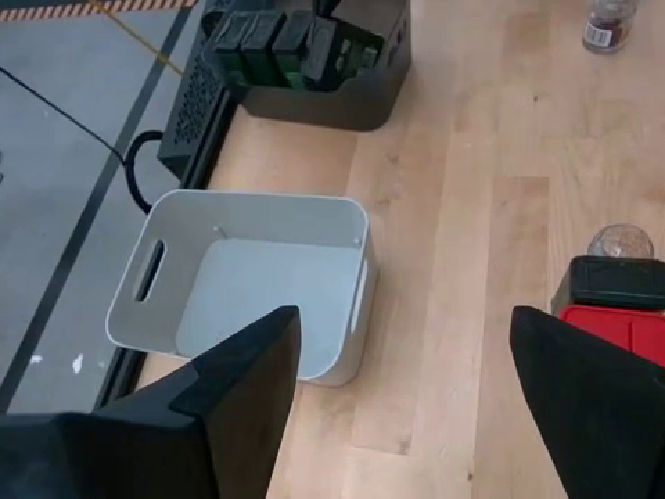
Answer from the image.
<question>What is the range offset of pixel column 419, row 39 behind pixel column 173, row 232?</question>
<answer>9.6 centimetres</answer>
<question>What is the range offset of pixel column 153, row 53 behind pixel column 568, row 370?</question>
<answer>206.8 centimetres</answer>
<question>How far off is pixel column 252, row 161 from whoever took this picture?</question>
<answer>49.7 centimetres</answer>
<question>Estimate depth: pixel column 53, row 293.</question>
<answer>166.3 centimetres</answer>
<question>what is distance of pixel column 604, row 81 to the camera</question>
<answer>41.7 centimetres</answer>
